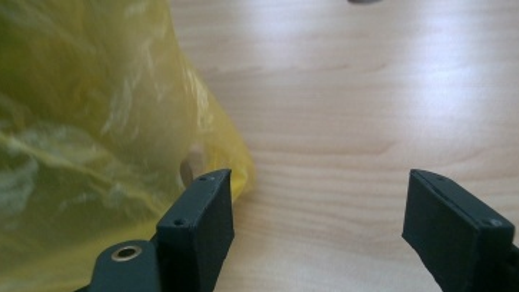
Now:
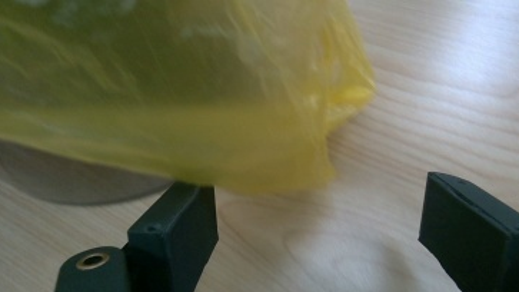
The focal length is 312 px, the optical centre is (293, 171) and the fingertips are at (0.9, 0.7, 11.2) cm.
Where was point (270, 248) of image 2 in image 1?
out of view
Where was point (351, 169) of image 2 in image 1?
[258, 243]
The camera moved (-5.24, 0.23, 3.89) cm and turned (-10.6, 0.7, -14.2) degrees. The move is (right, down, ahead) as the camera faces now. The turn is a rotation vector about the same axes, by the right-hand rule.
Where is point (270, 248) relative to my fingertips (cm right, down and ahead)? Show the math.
In image 1: out of view, so can't triangulate
Estimated depth ~ 12.1 cm
Right of the camera = (x - centre x) * depth / focal length = (270 - 293) * 12.1 / 312 = -0.9 cm
Down from the camera = (y - centre y) * depth / focal length = (248 - 171) * 12.1 / 312 = 3.0 cm
From the fingertips = (right, down, depth) - fingertips = (-0.9, 3.0, 12.1) - (0.9, 0.7, 11.2) = (-1.8, 2.3, 0.9) cm
Between the fingers? no
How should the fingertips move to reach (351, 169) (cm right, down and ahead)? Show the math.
In image 1: (258, 243)
Lens distortion: small
With the camera's turn undone = (258, 243) rotated by (10.6, -0.7, 14.2) degrees = (246, 174)
Disparity in x = 246 - 351 = -105 px
Pixels from centre = 246 - 293 = -47 px
Depth = (focal length * move right - pixels from centre * move ahead) / disparity = (312 * (-5.24) - (-47) * 3.89) / (-105) = (-1634.88 - (-182.83)) / (-105) = -1452.05 / (-105) = 13.8 cm
Right of the camera = (x - centre x) * depth / focal length = (351 - 293) * 13.8 / 312 = 2.6 cm
Down from the camera = (y - centre y) * depth / focal length = (169 - 171) * 13.8 / 312 = -0.1 cm
From the fingertips = (right, down, depth) - fingertips = (2.6, -0.1, 13.8) - (0.9, 0.7, 11.2) = (1.7, -0.8, 2.6) cm
Between the fingers? no
